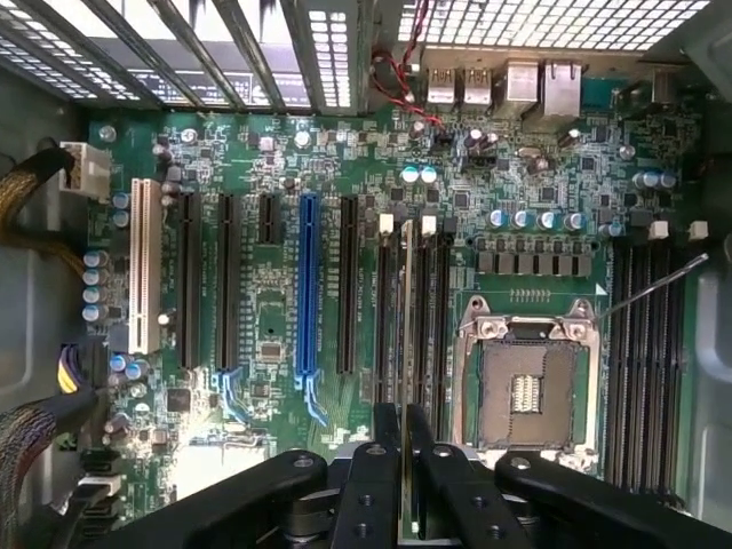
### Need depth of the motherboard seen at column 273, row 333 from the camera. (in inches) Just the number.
9

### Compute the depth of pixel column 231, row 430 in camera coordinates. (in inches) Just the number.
9

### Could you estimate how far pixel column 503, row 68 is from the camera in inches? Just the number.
8

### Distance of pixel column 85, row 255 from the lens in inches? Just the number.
9

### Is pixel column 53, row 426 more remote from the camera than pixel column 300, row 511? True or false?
true

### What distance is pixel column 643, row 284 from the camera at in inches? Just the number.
9

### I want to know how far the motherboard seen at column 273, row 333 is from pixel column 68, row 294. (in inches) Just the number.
4

